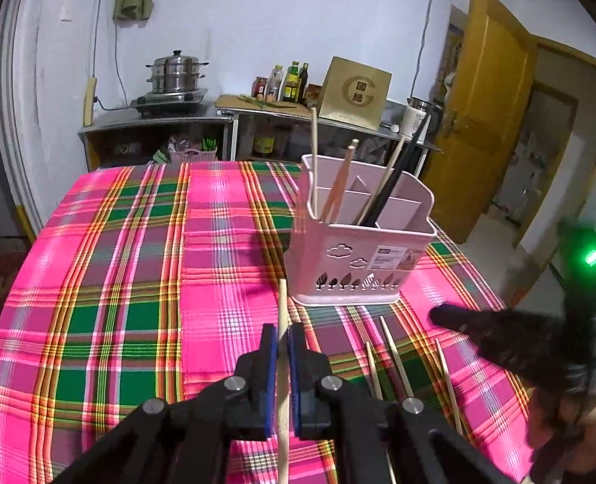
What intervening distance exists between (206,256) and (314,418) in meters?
0.29

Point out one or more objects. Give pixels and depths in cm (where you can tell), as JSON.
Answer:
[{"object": "pink basket", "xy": [364, 251], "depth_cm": 25.7}, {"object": "pale wooden chopstick", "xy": [282, 303]}, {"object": "desk", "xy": [112, 311], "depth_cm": 22.4}]

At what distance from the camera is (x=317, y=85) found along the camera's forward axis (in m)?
1.37

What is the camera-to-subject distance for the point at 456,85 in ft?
3.65

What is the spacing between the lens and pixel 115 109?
1015 mm

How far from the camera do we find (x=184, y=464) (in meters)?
0.04

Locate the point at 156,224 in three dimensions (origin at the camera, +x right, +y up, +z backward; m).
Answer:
(-0.209, 0.029, -0.351)

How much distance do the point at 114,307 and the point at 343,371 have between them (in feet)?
0.82

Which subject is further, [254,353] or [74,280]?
[74,280]

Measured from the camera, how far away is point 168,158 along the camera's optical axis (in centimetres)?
108.8

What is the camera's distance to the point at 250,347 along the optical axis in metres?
0.24

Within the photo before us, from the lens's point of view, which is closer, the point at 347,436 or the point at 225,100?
the point at 347,436

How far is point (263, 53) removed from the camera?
3.960ft

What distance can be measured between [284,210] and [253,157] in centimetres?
113.6

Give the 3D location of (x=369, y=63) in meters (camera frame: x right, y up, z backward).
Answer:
(0.461, 1.116, -1.325)

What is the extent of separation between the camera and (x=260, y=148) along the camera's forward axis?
1445 millimetres

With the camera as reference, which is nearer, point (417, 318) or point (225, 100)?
point (417, 318)

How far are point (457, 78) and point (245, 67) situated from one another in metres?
1.21
